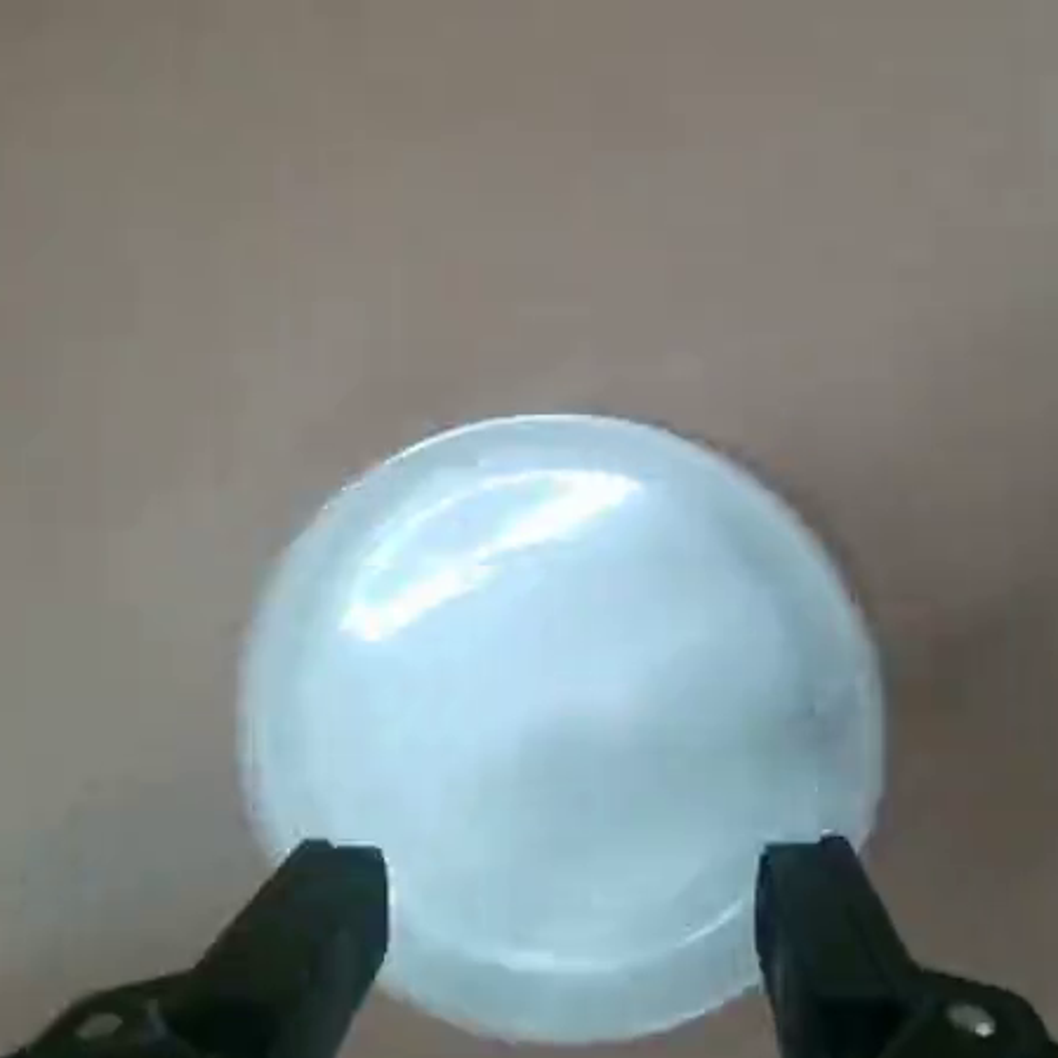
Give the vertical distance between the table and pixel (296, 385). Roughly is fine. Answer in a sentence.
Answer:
Measured up from the table, pixel (296, 385) is at 0.00 m.
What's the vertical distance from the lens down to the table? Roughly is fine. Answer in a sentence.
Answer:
The lens's height over the table is 0.27 m.
